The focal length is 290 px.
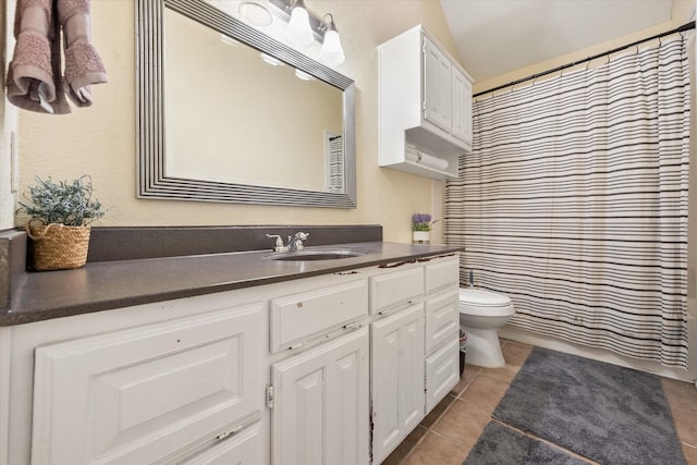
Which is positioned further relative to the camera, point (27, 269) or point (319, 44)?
point (319, 44)

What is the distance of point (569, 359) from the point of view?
6.86ft

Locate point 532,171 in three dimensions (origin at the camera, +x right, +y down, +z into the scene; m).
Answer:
(1.44, -0.48, 2.30)

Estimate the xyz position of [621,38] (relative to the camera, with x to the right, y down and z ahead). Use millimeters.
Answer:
(1990, -1414, 2135)

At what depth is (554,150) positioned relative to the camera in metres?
2.21

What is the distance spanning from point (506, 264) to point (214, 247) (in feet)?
7.32

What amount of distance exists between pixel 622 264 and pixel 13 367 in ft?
8.92

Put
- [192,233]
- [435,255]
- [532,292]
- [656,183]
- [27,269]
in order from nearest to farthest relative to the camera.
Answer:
[27,269] < [192,233] < [435,255] < [656,183] < [532,292]

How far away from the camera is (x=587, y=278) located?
6.73 ft

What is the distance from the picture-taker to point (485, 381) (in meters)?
1.81

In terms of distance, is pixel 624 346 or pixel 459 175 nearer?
pixel 624 346

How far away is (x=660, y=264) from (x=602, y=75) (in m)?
1.30

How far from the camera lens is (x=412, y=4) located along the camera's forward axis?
2.22 m

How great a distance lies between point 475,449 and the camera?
4.17 feet

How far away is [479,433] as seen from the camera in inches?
53.6

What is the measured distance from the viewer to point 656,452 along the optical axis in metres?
1.24

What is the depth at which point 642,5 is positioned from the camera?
1979mm

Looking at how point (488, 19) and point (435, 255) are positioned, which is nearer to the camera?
point (435, 255)

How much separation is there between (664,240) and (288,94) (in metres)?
2.33

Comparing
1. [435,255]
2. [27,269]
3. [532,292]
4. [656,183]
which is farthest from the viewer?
[532,292]

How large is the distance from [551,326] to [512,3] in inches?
97.9

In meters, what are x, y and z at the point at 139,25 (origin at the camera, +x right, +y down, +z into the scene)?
(-0.71, -0.70, 0.99)

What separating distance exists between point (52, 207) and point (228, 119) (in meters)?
0.69
